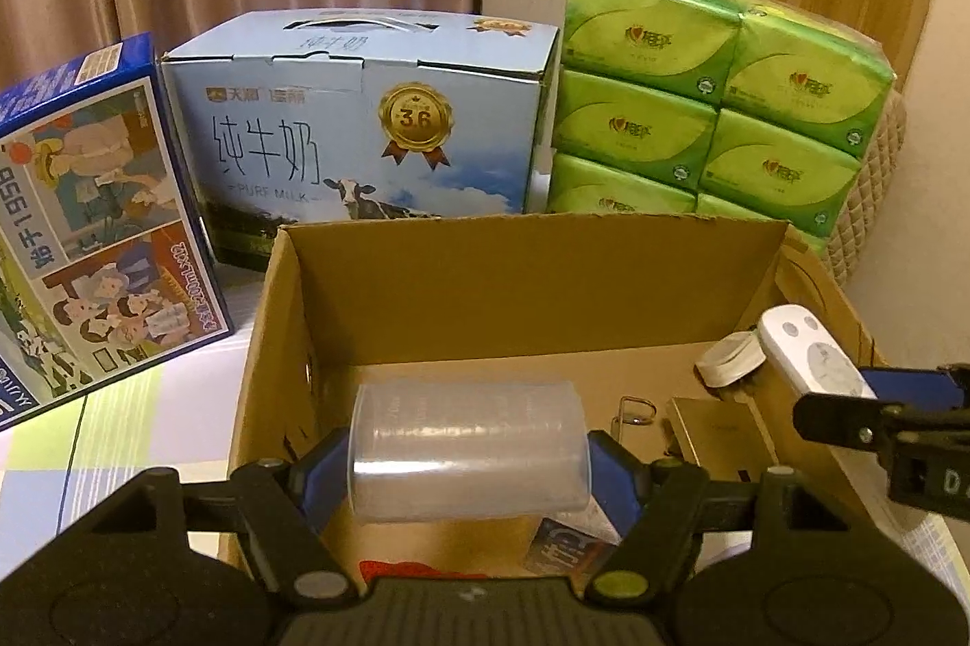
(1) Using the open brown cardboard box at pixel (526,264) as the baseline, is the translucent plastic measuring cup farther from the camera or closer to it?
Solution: closer
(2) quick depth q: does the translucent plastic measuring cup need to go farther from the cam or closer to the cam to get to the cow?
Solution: farther
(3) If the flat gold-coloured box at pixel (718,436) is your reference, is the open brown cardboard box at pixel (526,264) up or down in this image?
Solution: up
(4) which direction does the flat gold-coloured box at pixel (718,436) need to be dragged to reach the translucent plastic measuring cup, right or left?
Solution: left
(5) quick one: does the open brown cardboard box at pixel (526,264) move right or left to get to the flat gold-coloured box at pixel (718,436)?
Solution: right
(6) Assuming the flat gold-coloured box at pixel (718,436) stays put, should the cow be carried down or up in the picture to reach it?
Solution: down
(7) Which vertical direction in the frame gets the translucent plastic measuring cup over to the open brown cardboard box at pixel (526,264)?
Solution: up
